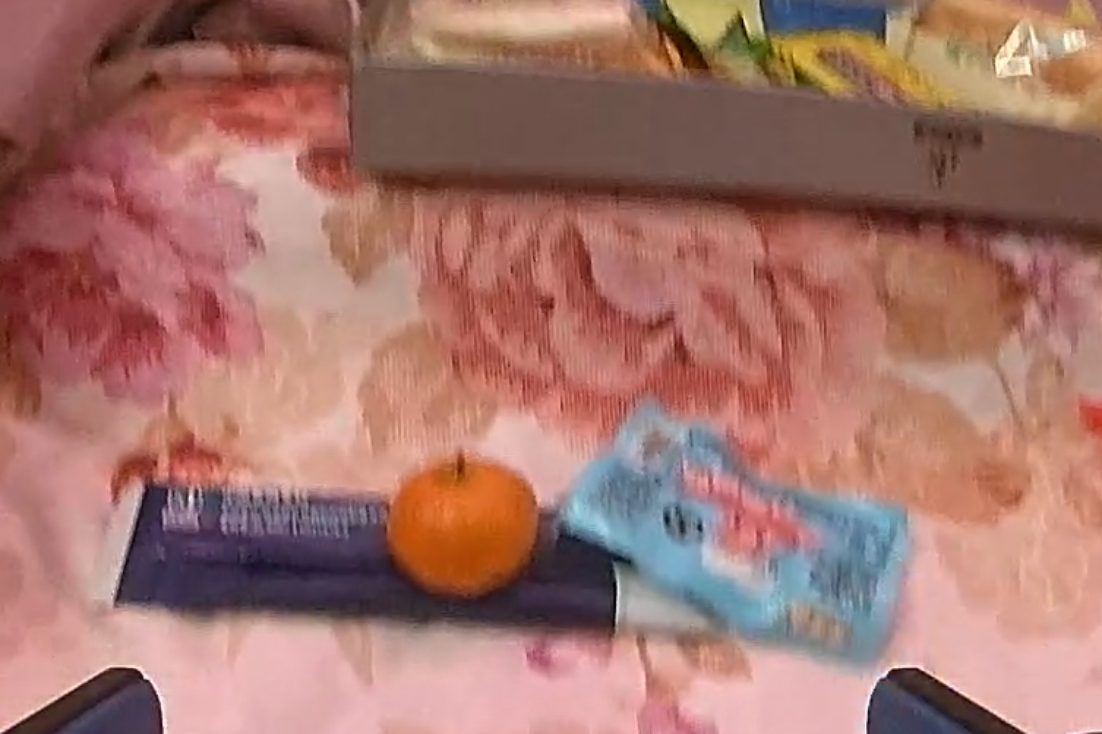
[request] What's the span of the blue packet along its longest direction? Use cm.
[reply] ~9.0 centimetres
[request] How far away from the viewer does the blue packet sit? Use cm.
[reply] ~27.6 centimetres
